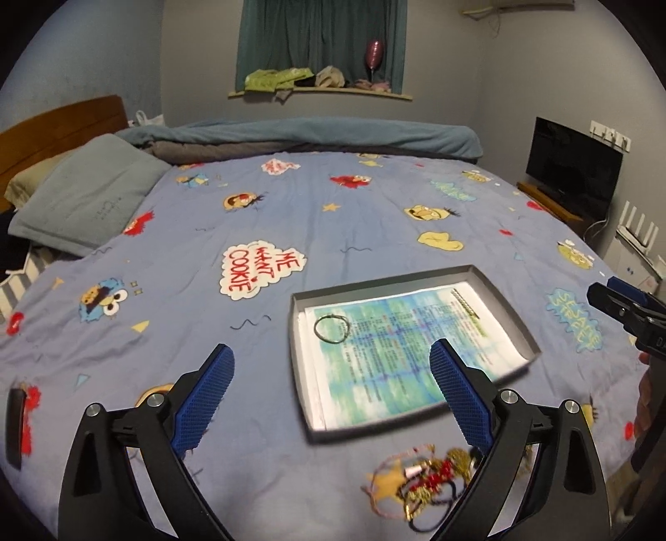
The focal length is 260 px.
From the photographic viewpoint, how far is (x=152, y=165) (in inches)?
31.71

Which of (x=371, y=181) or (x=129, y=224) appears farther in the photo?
(x=371, y=181)

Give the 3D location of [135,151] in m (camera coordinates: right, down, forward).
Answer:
(-0.863, -0.540, 0.772)

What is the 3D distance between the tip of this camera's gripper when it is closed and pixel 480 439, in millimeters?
88

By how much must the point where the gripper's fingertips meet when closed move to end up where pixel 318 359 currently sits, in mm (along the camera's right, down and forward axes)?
(-17, 66, 165)

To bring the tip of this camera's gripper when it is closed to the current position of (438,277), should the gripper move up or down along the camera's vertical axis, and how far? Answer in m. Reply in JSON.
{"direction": "up", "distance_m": 0.031}

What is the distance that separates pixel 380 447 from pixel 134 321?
385 mm

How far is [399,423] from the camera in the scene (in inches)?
8.89

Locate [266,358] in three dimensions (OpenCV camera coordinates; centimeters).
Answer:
(-8.1, 10.1, 29.3)

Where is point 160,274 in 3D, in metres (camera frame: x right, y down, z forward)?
(-0.316, -0.001, 0.393)

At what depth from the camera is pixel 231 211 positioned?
0.598m

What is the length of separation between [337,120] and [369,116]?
1190 millimetres

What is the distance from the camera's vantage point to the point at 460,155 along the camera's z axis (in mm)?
1087

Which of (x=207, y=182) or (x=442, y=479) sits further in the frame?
(x=207, y=182)

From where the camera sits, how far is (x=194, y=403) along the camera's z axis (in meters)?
0.069

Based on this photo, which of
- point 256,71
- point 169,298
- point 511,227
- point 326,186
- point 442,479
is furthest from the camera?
point 256,71

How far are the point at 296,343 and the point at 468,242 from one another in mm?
426

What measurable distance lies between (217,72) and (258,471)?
2.463 metres

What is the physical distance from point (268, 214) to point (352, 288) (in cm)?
33.5

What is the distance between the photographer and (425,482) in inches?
6.67

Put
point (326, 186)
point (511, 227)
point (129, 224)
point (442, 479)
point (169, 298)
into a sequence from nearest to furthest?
1. point (442, 479)
2. point (169, 298)
3. point (129, 224)
4. point (511, 227)
5. point (326, 186)

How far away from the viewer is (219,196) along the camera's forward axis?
2.186 ft

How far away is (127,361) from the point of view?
0.844ft

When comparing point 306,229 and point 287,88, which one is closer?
point 306,229

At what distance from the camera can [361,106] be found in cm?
191.1

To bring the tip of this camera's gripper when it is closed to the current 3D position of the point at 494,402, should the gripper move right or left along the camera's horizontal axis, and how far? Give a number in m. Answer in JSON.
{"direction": "right", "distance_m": 0.053}

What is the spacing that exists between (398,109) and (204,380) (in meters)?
2.510
